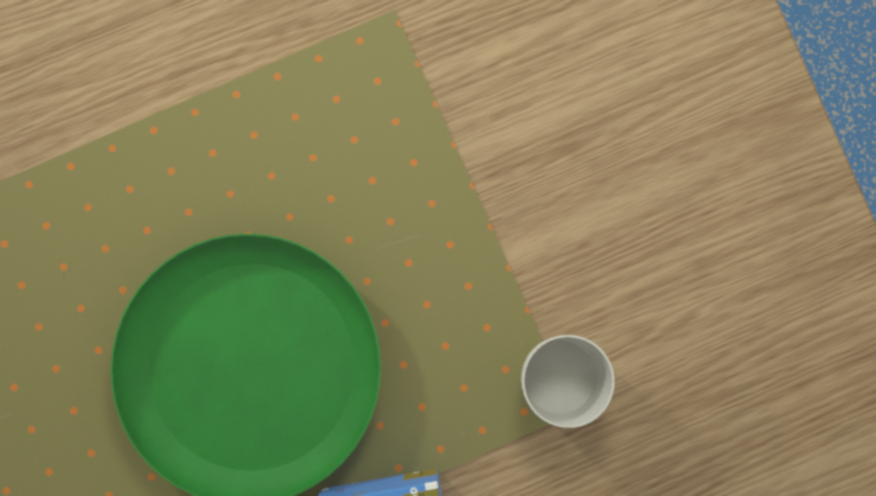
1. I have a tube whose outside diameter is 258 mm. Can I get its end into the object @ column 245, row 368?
No
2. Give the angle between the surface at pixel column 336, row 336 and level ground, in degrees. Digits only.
0
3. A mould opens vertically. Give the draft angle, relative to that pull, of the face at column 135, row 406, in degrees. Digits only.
52
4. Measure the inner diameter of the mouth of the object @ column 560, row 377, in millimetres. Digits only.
50
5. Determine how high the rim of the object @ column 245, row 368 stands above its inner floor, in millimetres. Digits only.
19
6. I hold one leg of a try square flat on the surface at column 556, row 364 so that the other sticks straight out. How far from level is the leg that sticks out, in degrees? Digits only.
90
